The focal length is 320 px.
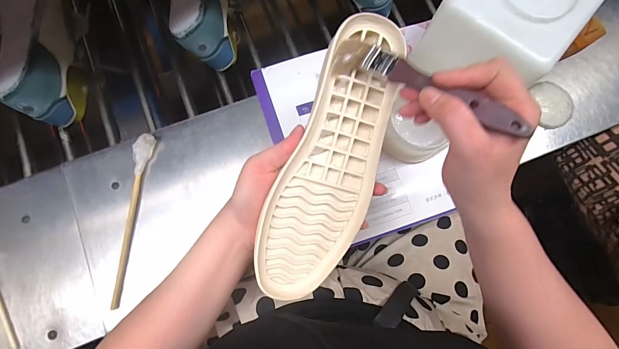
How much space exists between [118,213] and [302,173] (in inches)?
11.25

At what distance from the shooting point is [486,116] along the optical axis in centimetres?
23.2

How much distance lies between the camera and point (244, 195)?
0.302 m

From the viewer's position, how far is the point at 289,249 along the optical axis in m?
0.317

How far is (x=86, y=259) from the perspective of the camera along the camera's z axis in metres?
0.418

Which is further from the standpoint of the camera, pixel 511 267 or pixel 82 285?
pixel 82 285

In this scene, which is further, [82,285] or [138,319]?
[82,285]

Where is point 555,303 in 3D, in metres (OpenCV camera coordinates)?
(0.210, 0.110, 0.270)

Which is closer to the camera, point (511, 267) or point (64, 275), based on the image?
point (511, 267)

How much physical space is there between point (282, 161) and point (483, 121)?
0.169m

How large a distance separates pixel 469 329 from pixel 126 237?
0.500m

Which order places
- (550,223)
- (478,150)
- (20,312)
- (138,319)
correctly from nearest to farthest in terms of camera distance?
(478,150)
(138,319)
(20,312)
(550,223)

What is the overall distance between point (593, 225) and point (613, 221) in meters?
0.040

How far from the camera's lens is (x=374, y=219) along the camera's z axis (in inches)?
17.31

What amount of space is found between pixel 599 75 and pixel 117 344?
719 mm

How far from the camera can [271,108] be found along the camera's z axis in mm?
463

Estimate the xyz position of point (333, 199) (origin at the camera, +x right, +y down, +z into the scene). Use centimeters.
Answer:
(2.5, 2.5, 32.1)

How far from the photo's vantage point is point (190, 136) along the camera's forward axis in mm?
453

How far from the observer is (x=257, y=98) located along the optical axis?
0.467 metres

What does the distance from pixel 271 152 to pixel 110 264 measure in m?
0.289

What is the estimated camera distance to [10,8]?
48.4 centimetres

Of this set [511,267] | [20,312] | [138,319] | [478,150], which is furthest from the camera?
[20,312]

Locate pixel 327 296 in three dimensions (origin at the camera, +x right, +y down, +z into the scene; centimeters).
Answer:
(2.0, 13.8, 36.0)
